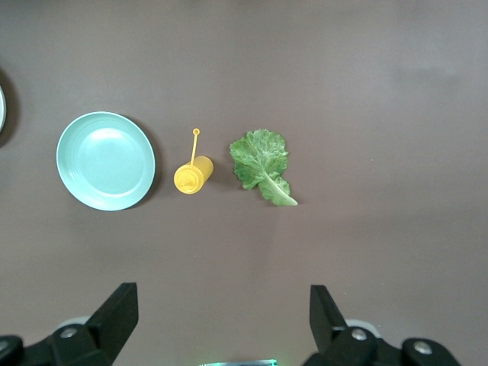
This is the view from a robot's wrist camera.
Q1. Please indicate whether the robot's gripper is to the left or right of the yellow squeeze bottle in the image.
A1. right

Q2. in the photo, which way should the gripper shift sideways to get in line with the green lettuce leaf?
A2. right

Q3. Suppose the gripper extends 0.2 m forward. Do the fingertips end up beyond the point level with the green lettuce leaf? (yes/no)
A3. no

